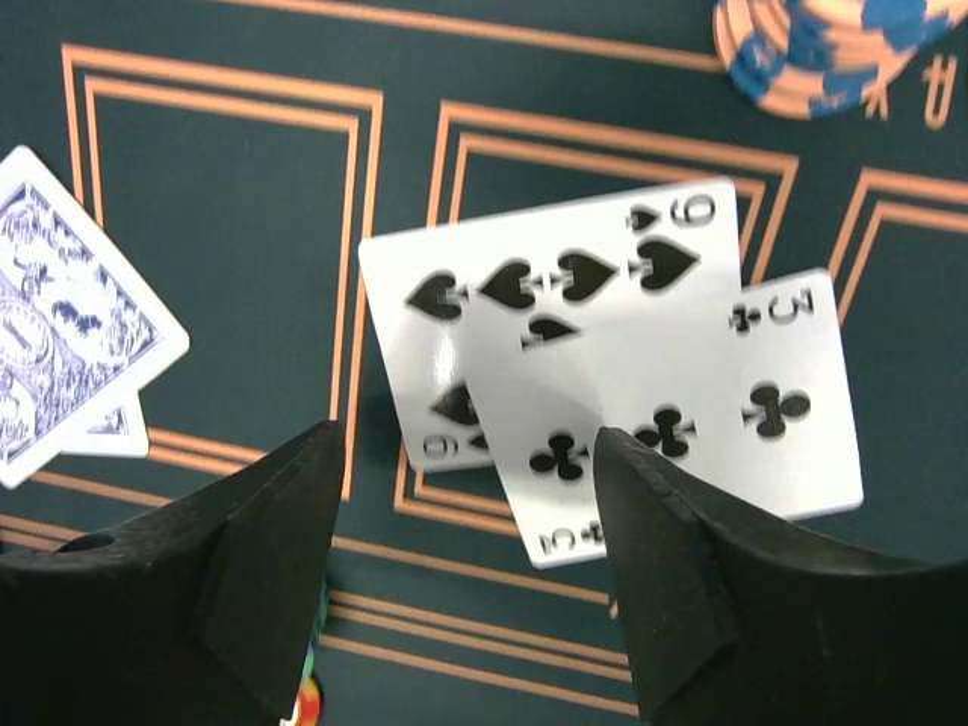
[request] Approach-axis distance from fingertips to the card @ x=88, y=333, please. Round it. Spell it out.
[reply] three centimetres
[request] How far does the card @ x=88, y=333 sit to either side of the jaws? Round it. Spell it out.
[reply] eleven centimetres to the left
